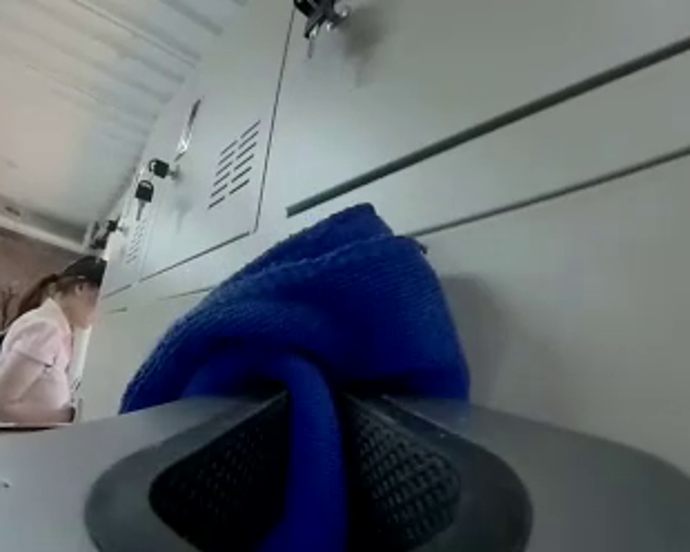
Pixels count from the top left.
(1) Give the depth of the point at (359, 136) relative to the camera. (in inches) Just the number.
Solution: 5.9
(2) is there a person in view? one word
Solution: Yes
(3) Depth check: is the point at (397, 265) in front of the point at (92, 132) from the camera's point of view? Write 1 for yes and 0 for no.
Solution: 1
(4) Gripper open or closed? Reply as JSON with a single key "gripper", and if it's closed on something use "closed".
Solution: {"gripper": "closed"}
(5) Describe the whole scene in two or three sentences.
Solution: A gripper with dark textured pads holds a folded blue cloth in front of pale grey metal lockers or cabinets with vent slots and keys in the locks. At the left, a person in a light pink top and dark cap is seen from the side. A pale ribbed ceiling shows at the upper left.
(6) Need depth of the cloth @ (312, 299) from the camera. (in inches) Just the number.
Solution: 3.9
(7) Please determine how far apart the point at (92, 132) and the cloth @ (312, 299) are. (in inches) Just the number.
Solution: 119.2
